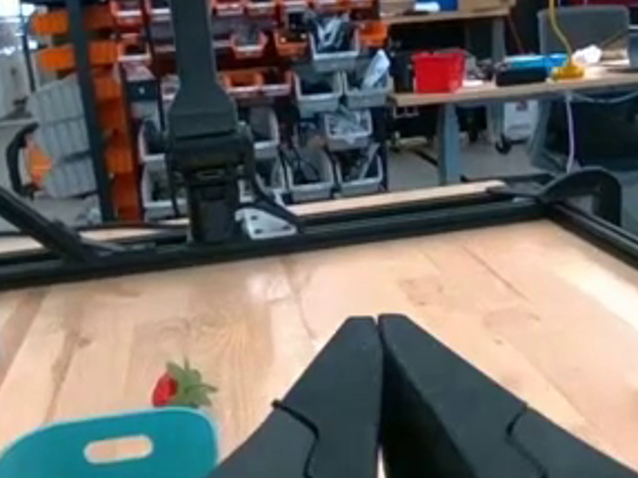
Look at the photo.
**Question:** Find the distance between the surface at (392, 52) and the camera. I need it in centimetres.
**Answer:** 268

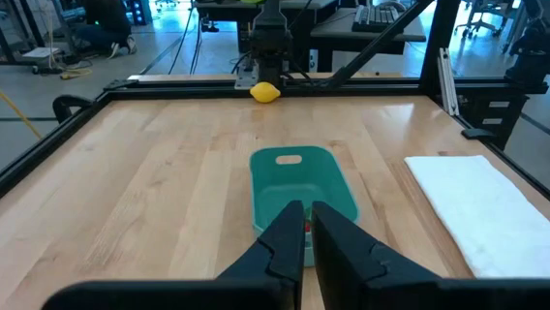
**Question:** Find the distance between the surface at (256, 81) and the camera. I need it in centimetres.
**Answer:** 71

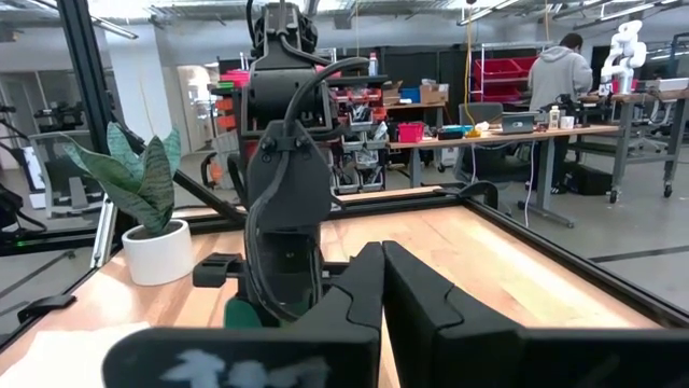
**Question:** Find the distance between the surface at (655, 296) and the camera. I need it in centimetres.
**Answer:** 41

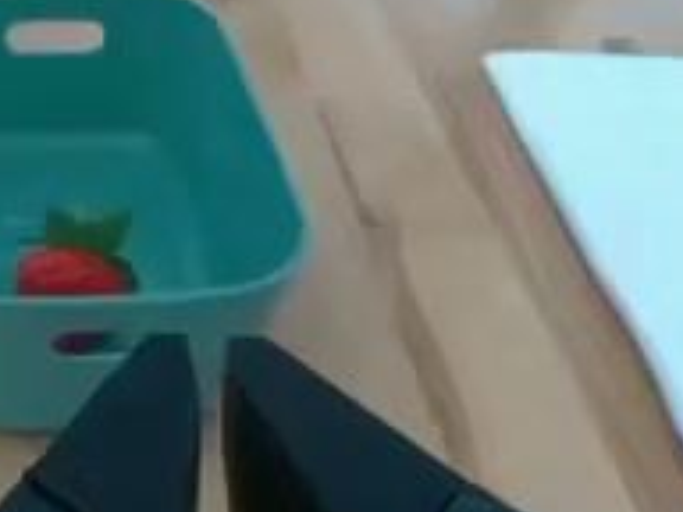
**Question:** Find the distance between the surface at (204, 506) and the camera. I need it in centimetres.
**Answer:** 29

